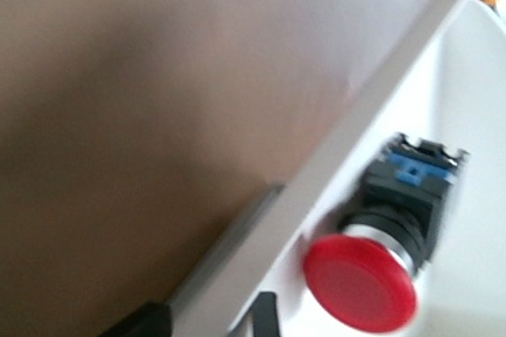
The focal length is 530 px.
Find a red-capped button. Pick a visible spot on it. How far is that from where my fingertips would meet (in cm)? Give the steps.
Where the fingertips would meet: pixel (206, 320), depth ≈ 16.4 cm
Red-capped button: pixel (354, 277), depth ≈ 18.2 cm
Forward = object depth − fingertip depth = 18.2 − 16.4 = 1.8 cm
Right of the fingertips ≈ 5.0 cm
Down from the fingertips ≈ -0.8 cm
Straight-line distance = √(forward² + right² + down²) = √(1.8² + 5.0² + (-0.8)²) = 5.4 cm
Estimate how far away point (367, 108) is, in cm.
20.9
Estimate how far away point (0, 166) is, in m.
0.23
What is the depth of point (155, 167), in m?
0.32
